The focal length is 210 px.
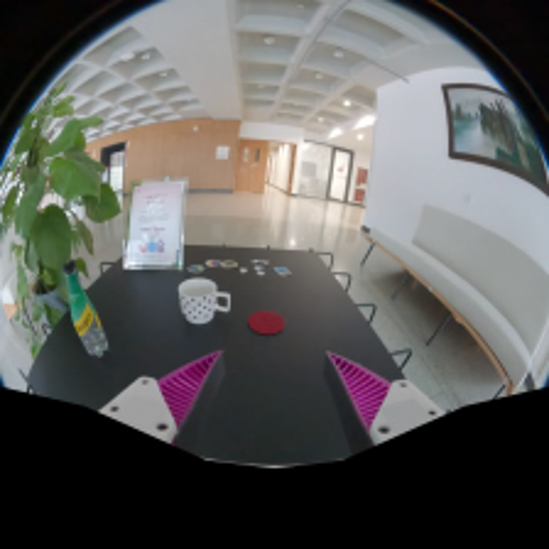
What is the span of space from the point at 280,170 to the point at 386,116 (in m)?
4.704

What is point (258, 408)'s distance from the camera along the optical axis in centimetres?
30.2

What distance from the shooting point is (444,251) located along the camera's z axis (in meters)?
1.486

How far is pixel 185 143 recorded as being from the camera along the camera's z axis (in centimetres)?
563.2

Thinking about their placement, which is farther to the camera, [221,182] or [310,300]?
[221,182]

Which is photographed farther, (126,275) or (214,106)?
(214,106)

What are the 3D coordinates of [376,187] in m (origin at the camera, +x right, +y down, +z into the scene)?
(1.701, -1.451, 3.103)

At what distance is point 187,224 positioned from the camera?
322.1 centimetres

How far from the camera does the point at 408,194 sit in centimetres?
225.2

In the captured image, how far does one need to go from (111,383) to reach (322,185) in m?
7.506

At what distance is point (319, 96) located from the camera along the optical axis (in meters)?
3.880

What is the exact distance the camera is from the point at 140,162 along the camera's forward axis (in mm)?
5580

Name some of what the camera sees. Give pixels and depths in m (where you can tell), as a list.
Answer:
- dark table (258, 368): 0.384 m
- white mug (204, 300): 0.446 m
- chair (349, 280): 0.861 m
- leafy green plant (45, 197)
- white sofa (479, 265)
- small red disc (268, 319): 0.527 m

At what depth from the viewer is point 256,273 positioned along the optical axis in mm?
759

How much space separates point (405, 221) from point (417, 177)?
62.7cm

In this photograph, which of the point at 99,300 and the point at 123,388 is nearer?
the point at 123,388

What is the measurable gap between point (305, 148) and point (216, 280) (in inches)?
279.30

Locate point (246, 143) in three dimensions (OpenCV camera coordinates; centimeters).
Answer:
(-94.3, -431.3, 610.0)
